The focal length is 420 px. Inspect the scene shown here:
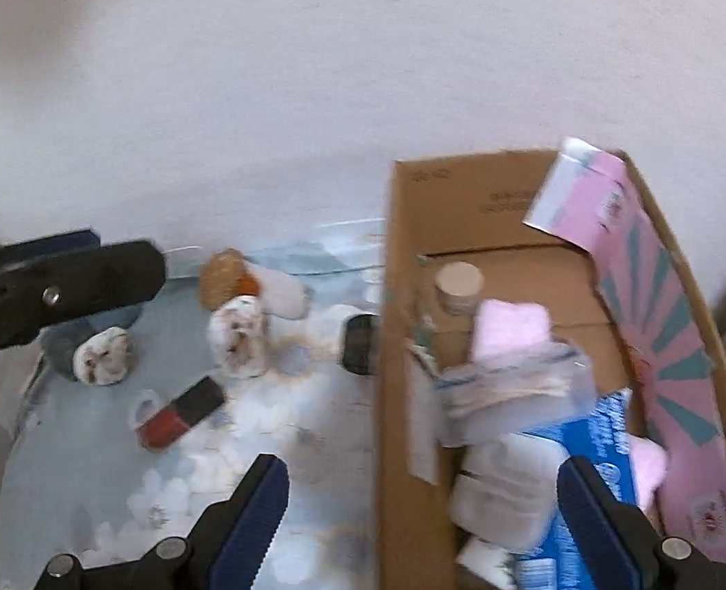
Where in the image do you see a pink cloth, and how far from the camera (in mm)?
[513, 328], 266 mm

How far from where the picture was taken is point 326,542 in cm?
23.3

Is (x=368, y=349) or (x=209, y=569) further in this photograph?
(x=368, y=349)

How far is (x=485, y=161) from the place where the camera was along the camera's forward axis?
0.288m

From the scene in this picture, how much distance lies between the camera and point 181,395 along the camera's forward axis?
0.314m

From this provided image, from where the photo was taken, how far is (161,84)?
10.37 inches

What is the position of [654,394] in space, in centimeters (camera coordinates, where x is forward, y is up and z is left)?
(21.0, -5.8, -17.8)

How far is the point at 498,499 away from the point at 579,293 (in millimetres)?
180

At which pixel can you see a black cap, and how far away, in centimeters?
(359,344), 29.5 centimeters

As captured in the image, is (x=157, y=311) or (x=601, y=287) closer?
(x=601, y=287)

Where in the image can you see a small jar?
(458, 284)

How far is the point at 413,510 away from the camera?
0.555 feet

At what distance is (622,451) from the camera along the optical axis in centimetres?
17.8

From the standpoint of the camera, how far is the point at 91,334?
36.7 centimetres

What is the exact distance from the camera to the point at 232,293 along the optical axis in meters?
0.347

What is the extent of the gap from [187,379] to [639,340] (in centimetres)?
35.3

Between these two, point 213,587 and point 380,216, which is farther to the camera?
point 380,216

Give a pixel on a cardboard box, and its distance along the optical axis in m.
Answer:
(405, 432), 0.186 m

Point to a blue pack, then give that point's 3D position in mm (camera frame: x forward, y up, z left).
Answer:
(571, 572), at (152, -132, -97)

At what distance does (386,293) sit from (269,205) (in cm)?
18.0

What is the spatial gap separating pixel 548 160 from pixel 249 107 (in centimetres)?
22.1

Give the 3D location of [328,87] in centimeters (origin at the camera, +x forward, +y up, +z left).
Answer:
(26.7, 14.3, 2.8)
